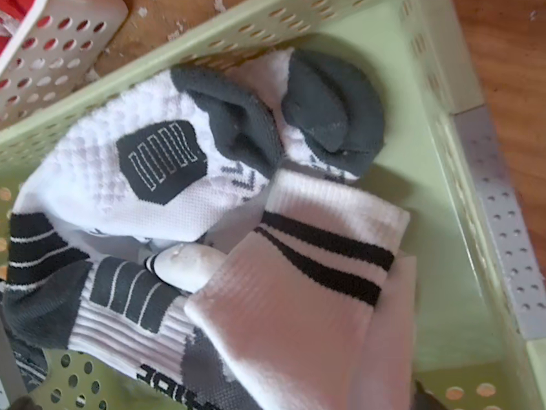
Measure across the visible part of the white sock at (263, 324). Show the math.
True span ≈ 7.9 cm
Endpoints: (186, 303), (362, 352)
Apparent span = √((362 - 186)² + (352 - 303)²) = 183 px
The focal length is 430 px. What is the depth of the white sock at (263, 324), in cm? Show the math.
Distance from the camera = focal length × true span / apparent span = 430 × 7.9 / 183 = 18.6 cm
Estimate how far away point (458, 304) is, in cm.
23.4
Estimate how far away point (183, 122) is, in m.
0.221
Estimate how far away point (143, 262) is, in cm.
26.6
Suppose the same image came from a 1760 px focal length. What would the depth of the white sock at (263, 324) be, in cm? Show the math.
Distance from the camera = focal length × true span / apparent span = 1760 × 7.9 / 183 = 76.0 cm
